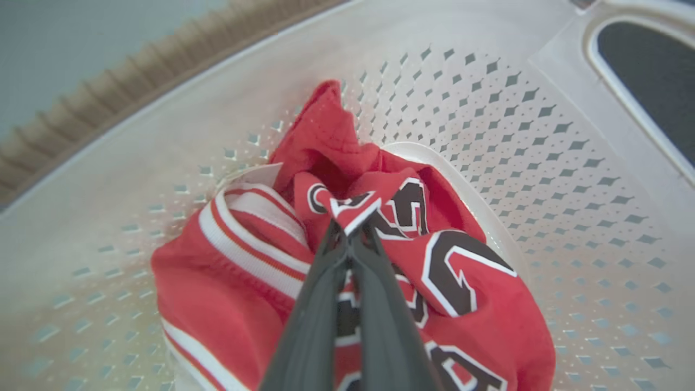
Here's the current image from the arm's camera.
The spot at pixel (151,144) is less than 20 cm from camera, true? yes
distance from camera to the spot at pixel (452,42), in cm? The depth is 13.3 cm.
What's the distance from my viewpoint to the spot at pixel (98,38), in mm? Approximately 202 mm.
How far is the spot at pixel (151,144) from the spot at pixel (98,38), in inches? Roughly 8.3 in in a straight line.
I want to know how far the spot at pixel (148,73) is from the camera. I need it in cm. About 7.6 cm.
